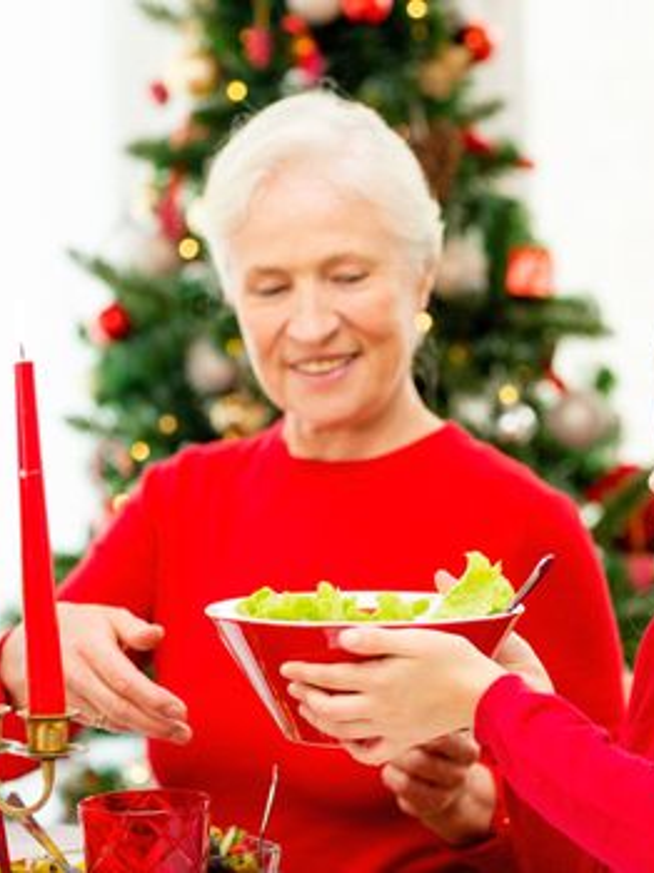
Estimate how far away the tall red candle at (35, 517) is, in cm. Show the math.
Opposite edges: (28, 361), (46, 717)
Real span ≈ 24.7 cm
Span in pixels = √((46 − 28)² + (717 − 361)²) = 356 px
Focal length ≈ 3950 px
Distance = focal length × real span ÷ span in pixels = 3950 × 24.7 ÷ 356 = 274.1 cm
